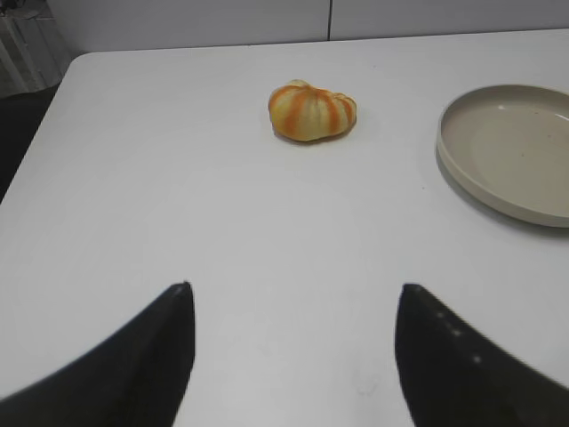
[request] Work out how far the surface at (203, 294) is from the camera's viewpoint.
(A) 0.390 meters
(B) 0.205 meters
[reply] (A) 0.390 meters
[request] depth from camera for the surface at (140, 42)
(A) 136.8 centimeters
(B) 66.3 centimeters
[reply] (B) 66.3 centimeters
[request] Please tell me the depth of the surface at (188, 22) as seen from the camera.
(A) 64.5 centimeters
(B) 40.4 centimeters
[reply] (A) 64.5 centimeters
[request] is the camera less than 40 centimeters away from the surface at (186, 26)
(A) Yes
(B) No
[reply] (B) No
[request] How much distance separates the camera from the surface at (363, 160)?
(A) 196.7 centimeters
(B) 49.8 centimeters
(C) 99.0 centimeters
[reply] (B) 49.8 centimeters
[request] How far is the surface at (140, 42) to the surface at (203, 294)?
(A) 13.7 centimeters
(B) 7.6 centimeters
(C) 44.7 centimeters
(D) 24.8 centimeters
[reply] (C) 44.7 centimeters
